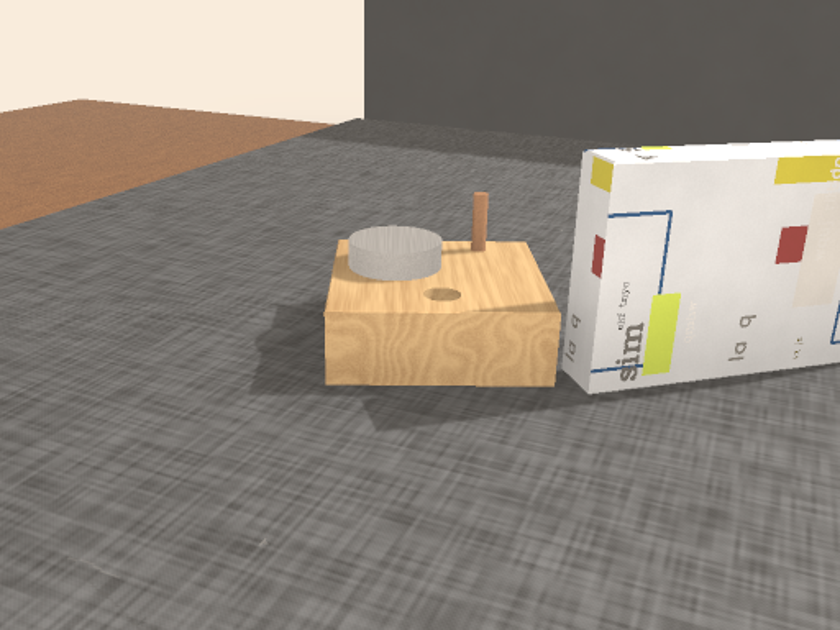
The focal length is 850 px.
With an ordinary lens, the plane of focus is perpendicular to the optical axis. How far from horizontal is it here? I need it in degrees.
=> approximately 68 degrees
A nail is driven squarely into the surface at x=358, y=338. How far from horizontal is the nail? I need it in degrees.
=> approximately 0 degrees
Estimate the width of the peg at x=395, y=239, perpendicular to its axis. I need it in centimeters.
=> approximately 4 centimeters
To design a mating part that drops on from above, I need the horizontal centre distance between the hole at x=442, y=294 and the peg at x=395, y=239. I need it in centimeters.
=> approximately 4 centimeters
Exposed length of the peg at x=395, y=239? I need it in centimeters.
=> approximately 1 centimeter
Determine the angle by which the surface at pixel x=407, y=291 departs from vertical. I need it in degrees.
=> approximately 90 degrees
